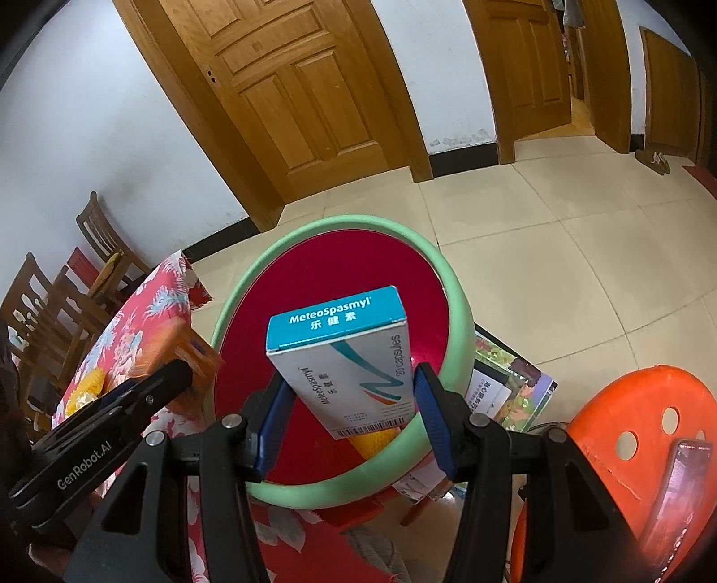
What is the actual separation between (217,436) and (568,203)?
1.249 m

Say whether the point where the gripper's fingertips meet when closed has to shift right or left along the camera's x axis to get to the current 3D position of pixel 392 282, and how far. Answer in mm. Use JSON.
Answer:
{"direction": "right", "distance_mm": 36}

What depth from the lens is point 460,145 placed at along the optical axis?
3.493 feet

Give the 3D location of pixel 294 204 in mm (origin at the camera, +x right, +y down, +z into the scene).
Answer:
(-368, -552, 1547)

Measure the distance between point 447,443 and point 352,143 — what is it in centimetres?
148.3

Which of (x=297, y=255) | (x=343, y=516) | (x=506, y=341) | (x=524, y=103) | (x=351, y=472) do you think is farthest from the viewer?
(x=524, y=103)

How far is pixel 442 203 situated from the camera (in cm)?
107.1

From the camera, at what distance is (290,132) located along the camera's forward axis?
1.231 metres

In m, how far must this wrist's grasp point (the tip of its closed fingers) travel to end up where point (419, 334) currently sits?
0.235

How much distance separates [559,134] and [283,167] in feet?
5.542

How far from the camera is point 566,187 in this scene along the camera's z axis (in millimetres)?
871

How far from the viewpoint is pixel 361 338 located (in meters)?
0.089

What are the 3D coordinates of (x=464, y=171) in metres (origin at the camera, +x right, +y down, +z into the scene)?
(0.526, -0.610, 1.160)

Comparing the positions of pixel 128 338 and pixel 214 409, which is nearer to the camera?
pixel 214 409

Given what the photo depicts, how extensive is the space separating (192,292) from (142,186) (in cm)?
140.1

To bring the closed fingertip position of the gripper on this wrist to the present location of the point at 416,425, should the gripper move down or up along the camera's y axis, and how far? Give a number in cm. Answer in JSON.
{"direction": "down", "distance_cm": 2.7}

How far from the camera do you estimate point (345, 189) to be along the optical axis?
4.706 ft

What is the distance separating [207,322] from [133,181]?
1.023m

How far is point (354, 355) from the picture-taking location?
3.70 inches

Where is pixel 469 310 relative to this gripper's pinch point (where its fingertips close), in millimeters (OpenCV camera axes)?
(70, -28, 34)

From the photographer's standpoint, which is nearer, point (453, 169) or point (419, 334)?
point (419, 334)

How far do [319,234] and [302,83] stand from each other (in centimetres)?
124.5

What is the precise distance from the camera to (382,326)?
0.088 meters

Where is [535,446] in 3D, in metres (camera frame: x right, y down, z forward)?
(0.056, 0.046, 0.063)

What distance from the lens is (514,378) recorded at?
13.29 inches

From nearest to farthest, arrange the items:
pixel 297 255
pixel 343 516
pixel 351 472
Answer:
pixel 351 472 → pixel 343 516 → pixel 297 255

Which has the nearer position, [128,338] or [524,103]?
[128,338]
